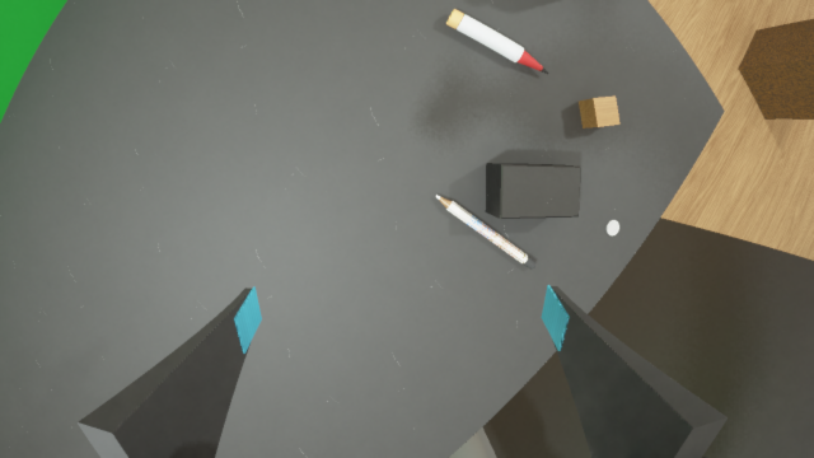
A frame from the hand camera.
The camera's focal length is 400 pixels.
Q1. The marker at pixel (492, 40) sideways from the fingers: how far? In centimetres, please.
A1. right by 8.8 cm

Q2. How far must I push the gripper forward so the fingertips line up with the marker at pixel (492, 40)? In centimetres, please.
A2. 26.6 cm

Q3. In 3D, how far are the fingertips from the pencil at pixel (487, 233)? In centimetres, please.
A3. 26.0 cm

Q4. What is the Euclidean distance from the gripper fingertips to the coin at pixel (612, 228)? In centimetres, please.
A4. 36.0 cm

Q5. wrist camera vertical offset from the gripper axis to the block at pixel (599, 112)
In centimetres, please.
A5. up by 5.2 cm

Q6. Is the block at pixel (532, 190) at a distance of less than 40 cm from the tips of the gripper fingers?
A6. yes

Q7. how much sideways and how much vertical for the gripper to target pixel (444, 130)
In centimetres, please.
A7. right by 4.2 cm; up by 2.5 cm

